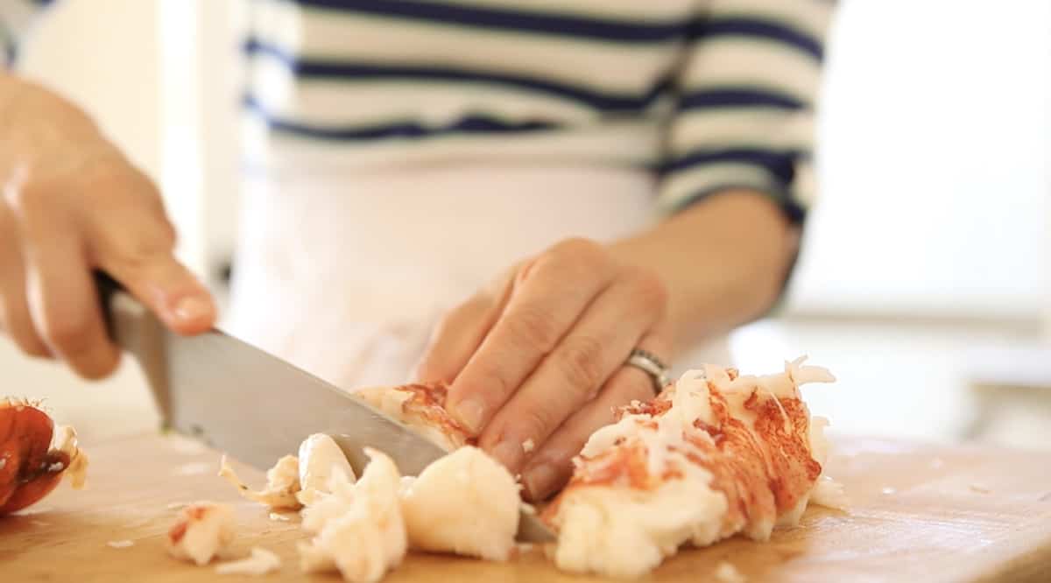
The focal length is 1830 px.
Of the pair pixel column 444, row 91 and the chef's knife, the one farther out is pixel column 444, row 91.
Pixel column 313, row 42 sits 101.0cm from the camera.
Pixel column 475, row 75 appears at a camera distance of 102.4cm.
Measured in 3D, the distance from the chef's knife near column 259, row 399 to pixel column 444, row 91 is 30.7cm.
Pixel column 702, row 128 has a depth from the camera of 102.7cm.
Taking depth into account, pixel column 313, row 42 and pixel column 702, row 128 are 22.3cm apart.
